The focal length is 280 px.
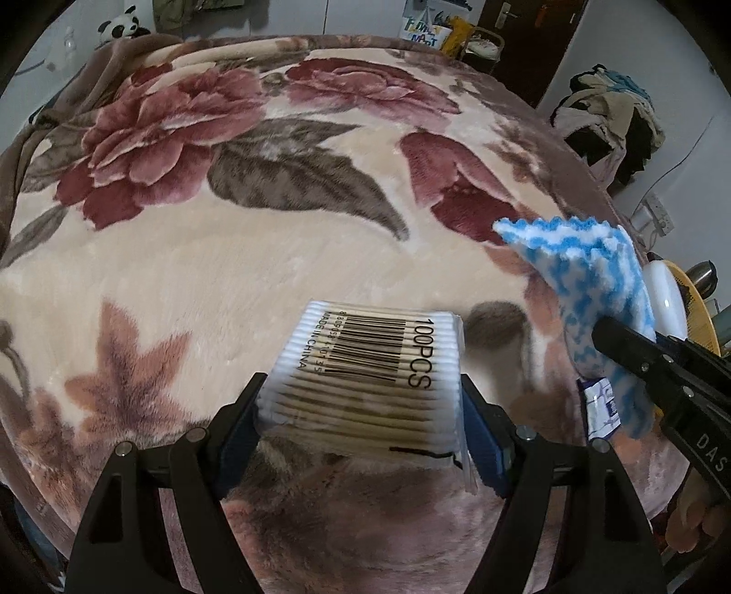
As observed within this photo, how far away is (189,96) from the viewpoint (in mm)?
430

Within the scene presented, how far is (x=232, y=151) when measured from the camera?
0.344 metres

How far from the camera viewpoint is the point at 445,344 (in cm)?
10.7

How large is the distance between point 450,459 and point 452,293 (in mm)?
200

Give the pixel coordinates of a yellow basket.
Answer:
[699,320]

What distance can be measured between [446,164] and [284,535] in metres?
0.472

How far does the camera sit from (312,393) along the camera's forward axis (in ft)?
0.307

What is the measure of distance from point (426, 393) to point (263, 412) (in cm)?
5.7

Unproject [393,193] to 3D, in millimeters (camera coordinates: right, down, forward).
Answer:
(35, -138, 325)

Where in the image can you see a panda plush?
[119, 29]

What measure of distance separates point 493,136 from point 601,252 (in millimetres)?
493

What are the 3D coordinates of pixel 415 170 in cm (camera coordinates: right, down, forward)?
(7.0, -18.5, 34.8)

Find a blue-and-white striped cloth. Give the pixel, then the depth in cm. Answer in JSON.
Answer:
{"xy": [590, 283], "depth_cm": 11.0}

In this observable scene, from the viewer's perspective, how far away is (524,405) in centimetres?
22.1

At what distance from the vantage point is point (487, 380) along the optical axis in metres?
0.226

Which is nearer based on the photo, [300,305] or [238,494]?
[238,494]

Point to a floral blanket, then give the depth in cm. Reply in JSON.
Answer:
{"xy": [275, 182], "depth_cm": 32.1}

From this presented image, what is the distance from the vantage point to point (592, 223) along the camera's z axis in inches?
4.40

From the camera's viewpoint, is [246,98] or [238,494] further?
[246,98]

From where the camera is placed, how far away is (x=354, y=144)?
35.4cm
